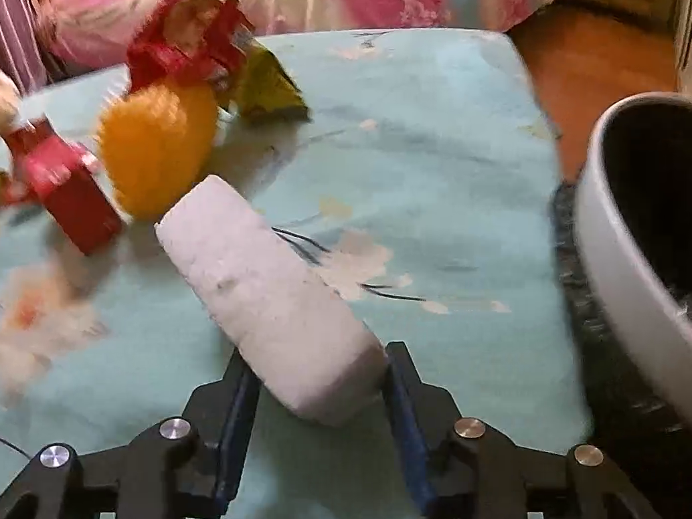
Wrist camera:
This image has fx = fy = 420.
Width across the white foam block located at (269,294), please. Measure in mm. About 28 millimetres, judging by the image.
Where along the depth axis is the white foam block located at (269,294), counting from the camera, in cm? 10.2 centimetres.
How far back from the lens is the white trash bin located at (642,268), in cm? The camera is 10.2 centimetres from the white trash bin located at (642,268).
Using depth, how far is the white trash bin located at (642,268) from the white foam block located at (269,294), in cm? About 11.6 centimetres apart.
